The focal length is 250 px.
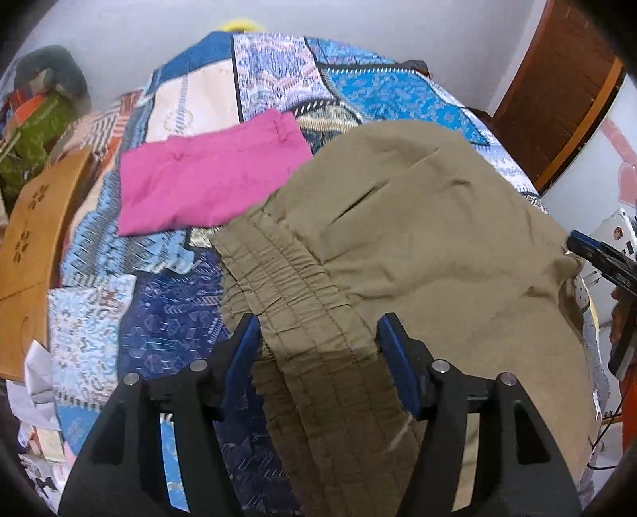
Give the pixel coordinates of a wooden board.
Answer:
[36,247]

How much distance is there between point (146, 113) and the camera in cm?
30.4

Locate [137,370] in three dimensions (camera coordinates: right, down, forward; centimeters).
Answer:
(-14.7, 9.3, 14.1)

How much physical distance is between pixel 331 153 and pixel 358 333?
0.15 m

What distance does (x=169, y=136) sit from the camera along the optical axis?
0.29 metres

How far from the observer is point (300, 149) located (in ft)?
0.90

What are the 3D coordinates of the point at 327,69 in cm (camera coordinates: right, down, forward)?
(1.5, -37.5, 38.7)

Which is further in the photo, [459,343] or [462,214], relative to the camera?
[462,214]

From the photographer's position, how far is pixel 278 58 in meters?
0.36

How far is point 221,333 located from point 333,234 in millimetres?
106

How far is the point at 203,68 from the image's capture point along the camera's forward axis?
0.33 meters

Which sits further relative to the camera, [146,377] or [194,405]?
[146,377]

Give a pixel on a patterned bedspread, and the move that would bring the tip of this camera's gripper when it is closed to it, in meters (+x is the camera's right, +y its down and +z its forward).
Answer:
(358,83), offset (0.073, -0.362, 0.244)

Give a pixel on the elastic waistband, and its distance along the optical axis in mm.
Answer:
(302, 302), 126 mm

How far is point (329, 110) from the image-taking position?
0.976 ft

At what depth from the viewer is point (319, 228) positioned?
15.7 cm

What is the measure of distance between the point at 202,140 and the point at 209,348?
285 mm

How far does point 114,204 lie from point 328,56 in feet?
1.65

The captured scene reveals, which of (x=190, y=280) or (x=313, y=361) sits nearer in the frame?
(x=313, y=361)

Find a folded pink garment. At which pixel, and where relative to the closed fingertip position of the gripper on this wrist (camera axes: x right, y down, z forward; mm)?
(207, 179), offset (-135, -128, 133)

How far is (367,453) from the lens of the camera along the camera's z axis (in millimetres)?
82
